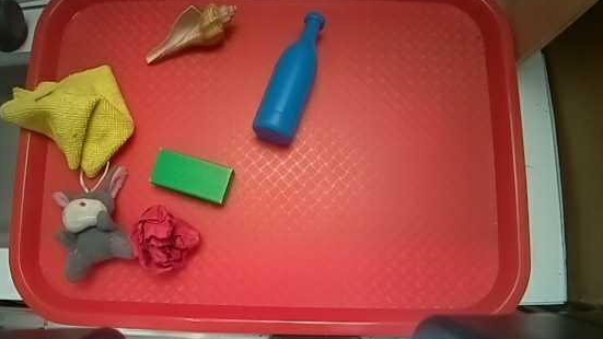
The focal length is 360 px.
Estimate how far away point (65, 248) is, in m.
0.300
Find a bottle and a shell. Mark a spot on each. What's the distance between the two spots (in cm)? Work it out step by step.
Bottle: at (287, 92), depth ≈ 27.6 cm
Shell: at (195, 28), depth ≈ 29.7 cm
Gap across the image ≈ 9.8 cm
Depth gap = 29.7 - 27.6 = 2.1 cm
Straight-line distance = √(gap across the image² + depth gap²) = √(9.8² + 2.1²) = 10.0 cm
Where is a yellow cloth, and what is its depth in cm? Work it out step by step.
Pixel: (80, 110)
Edge pixels: (52, 139), (106, 66)
Size in the image = √((106 - 52)² + (139 - 66)²) = 91 px
Real size ≈ 7.7 cm
Depth = focal length · real size / size in the image = 360 · 7.7 / 91 = 30.5 cm
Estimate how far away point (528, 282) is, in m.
0.283
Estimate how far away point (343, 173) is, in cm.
30.2
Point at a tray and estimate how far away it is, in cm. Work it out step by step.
Pixel: (370, 226)
Edge pixels: (20, 145), (522, 157)
Size in the image = √((522 - 20)² + (157 - 145)²) = 502 px
Real size ≈ 42.4 cm
Depth = focal length · real size / size in the image = 360 · 42.4 / 502 = 30.4 cm
